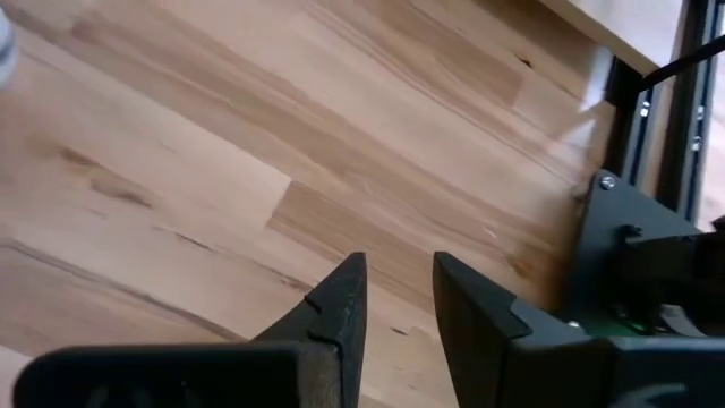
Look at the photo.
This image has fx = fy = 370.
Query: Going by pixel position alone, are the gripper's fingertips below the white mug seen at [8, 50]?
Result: yes
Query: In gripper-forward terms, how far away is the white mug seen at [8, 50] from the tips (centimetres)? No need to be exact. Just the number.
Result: 11
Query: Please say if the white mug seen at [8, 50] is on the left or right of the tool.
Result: left
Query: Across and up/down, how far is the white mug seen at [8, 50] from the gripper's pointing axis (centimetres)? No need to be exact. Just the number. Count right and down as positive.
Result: [-19, -6]
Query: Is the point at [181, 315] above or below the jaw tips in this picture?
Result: below
